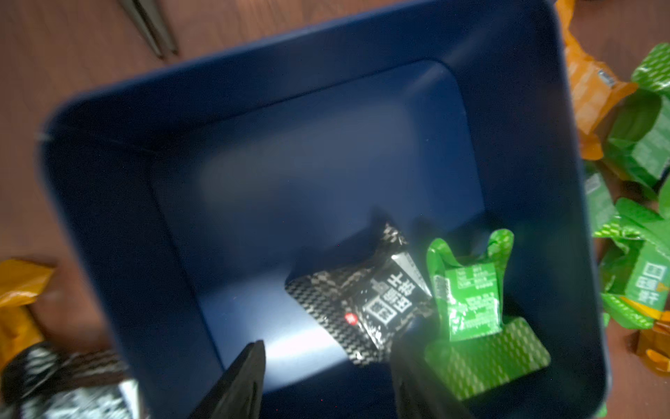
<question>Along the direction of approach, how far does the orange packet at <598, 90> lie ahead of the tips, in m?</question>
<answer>0.098 m</answer>
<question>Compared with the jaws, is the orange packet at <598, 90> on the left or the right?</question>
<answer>right</answer>
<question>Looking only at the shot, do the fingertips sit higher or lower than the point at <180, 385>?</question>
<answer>higher</answer>
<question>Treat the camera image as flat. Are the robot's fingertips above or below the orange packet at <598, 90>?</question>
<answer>below</answer>
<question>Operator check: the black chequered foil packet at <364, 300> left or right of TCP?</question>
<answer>right</answer>
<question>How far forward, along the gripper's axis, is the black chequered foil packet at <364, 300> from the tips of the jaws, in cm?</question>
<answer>3.0 cm</answer>
